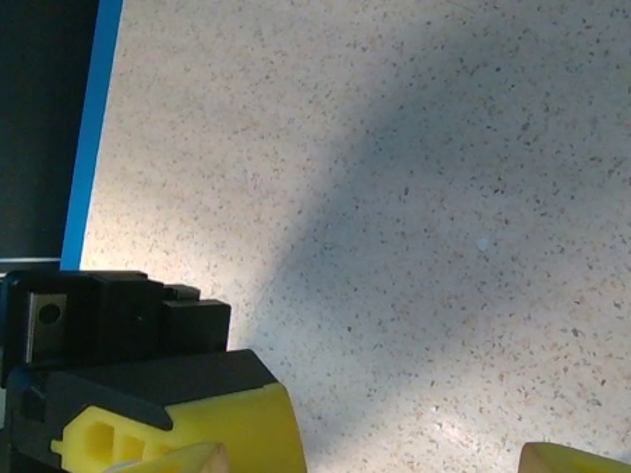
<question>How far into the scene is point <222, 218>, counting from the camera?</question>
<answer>It's about 47.9 cm away.</answer>
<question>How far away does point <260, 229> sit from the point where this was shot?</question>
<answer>I'd say 44.8 cm.</answer>
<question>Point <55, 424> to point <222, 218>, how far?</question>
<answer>Estimated: 34.3 cm.</answer>
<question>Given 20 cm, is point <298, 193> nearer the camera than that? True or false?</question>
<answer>false</answer>
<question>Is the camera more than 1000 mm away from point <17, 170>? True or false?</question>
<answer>false</answer>
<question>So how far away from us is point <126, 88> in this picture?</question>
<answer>Depth: 58.4 cm.</answer>
